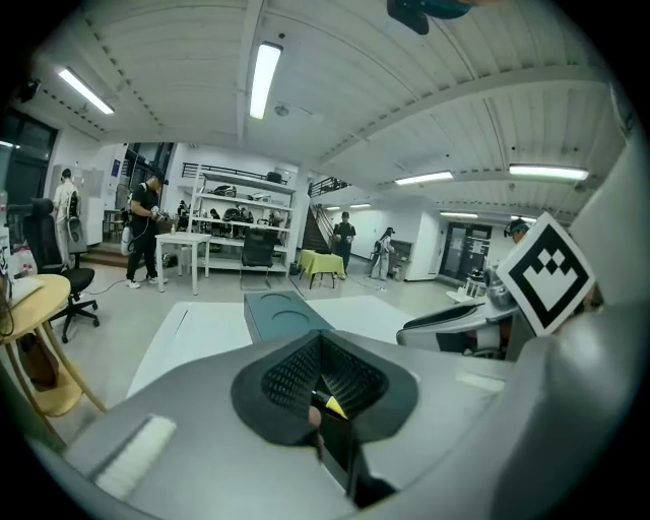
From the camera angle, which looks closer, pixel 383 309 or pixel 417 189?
pixel 383 309

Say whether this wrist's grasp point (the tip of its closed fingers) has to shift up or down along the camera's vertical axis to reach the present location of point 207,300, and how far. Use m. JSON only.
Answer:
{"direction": "down", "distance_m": 0.509}

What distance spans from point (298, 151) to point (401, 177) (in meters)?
2.66

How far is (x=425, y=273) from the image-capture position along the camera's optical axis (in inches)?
196.91

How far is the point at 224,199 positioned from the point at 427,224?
18.627ft

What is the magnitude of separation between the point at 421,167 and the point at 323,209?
14.401 feet

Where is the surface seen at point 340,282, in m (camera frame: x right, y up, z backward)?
(0.474, -0.600, -3.499)

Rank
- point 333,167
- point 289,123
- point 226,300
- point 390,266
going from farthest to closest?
point 390,266
point 333,167
point 289,123
point 226,300

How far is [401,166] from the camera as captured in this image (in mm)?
2757

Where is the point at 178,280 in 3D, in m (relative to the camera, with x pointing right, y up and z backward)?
(-2.272, -0.382, -1.913)

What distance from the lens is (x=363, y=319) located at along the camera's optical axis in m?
0.49

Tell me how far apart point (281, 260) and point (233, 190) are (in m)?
1.88

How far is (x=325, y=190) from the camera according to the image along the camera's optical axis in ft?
20.47

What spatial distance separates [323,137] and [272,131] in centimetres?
99.4

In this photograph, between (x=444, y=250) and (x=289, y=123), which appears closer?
(x=289, y=123)

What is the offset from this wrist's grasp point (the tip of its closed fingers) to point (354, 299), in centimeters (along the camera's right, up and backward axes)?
(14.7, -13.5, -55.3)

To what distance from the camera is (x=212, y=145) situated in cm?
248.0

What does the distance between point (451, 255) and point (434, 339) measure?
6.94m

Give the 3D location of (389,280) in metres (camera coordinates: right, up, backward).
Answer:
(2.136, -0.735, -4.454)

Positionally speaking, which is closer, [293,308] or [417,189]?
[293,308]

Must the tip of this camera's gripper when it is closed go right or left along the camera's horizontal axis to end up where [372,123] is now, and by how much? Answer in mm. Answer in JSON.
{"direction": "right", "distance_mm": 794}

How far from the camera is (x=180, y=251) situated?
7.048 feet

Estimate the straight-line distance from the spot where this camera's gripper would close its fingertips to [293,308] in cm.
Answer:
27.2

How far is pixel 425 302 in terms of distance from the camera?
3.00m

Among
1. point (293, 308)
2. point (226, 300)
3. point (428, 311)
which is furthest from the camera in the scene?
point (428, 311)

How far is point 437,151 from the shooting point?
78.67 inches

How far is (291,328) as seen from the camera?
0.28 metres
